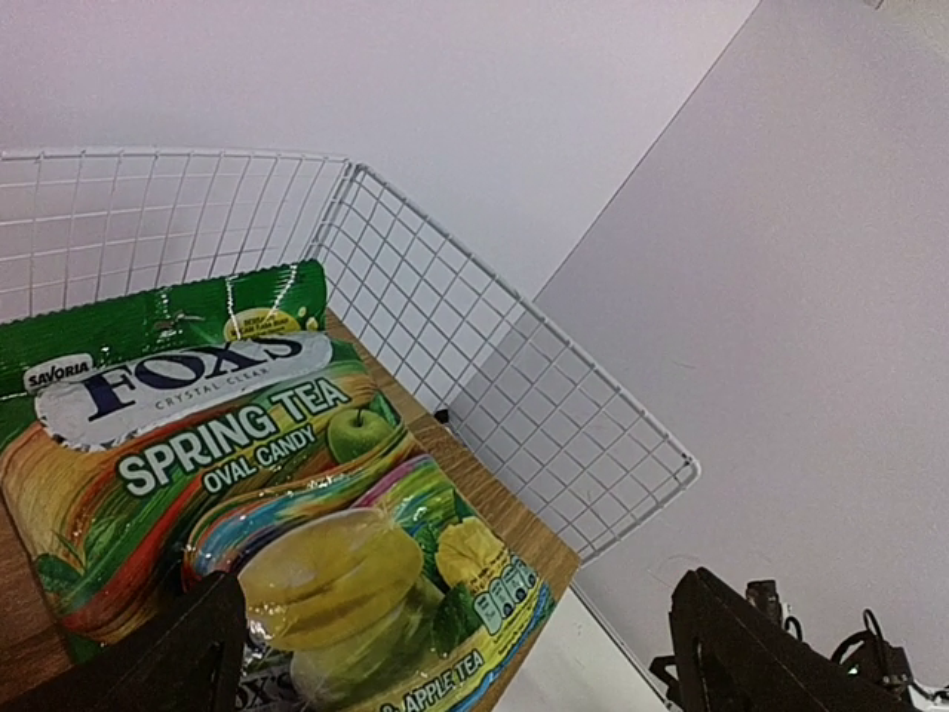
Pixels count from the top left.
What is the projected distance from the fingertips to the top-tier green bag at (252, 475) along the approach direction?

3.7 centimeters

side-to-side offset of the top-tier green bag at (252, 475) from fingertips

5.6 centimeters to the left

